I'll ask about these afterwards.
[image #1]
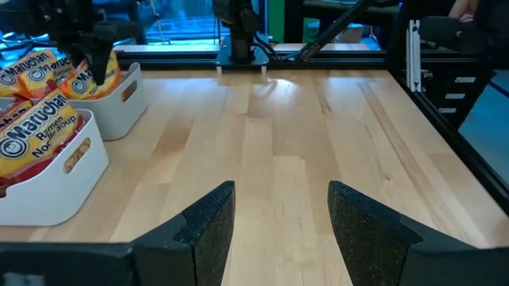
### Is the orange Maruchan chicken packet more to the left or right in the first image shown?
left

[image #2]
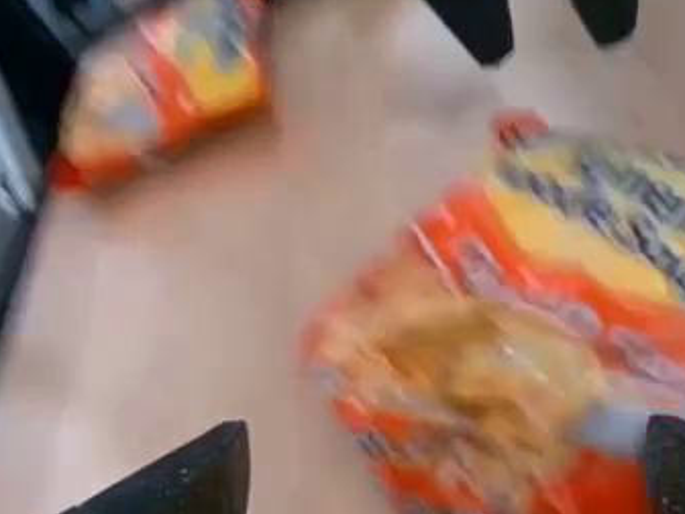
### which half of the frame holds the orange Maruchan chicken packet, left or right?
left

